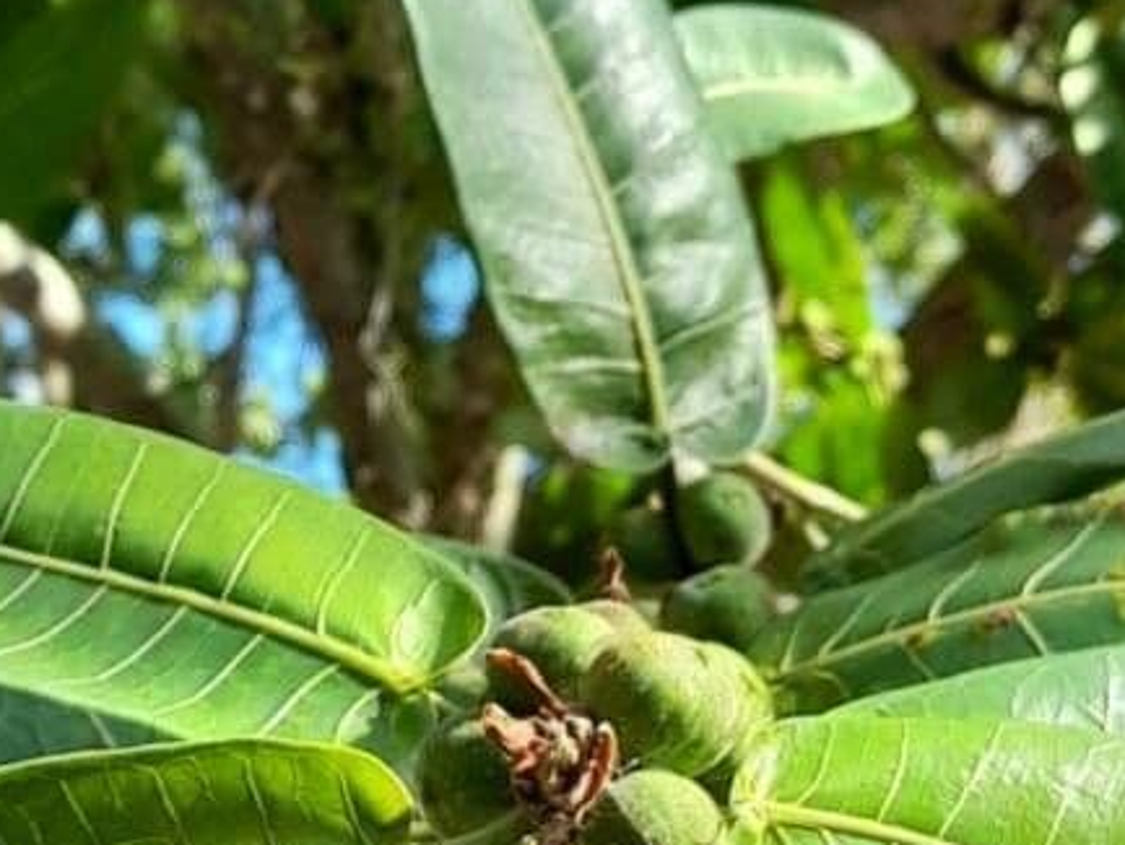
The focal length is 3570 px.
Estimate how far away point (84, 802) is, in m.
0.326
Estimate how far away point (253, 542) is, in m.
0.363
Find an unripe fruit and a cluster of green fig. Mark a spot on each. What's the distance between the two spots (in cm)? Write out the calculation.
Unripe fruit: pixel (676, 700), depth ≈ 35.3 cm
Cluster of green fig: pixel (617, 721), depth ≈ 35.6 cm
Offset across the image ≈ 0.6 cm
Depth offset = 35.6 - 35.3 = 0.3 cm
Straight-line distance = √(offset across the image² + depth offset²) = √(0.6² + 0.3²) = 0.7 cm
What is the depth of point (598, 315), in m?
0.437
